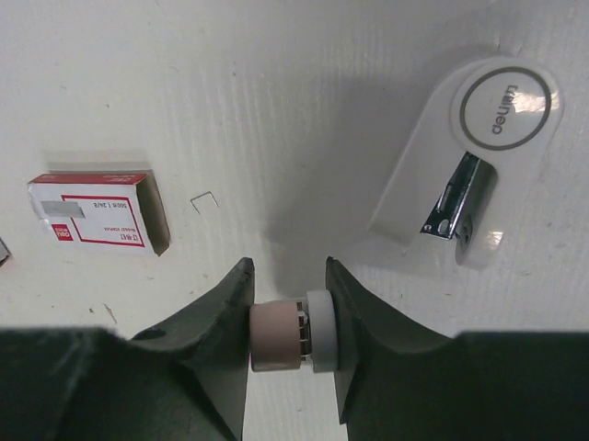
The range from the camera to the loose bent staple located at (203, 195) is 165 mm.
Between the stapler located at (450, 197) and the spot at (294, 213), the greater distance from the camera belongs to the spot at (294, 213).
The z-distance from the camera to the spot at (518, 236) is 130 mm.
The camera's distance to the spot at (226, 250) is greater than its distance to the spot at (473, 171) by 70 mm.
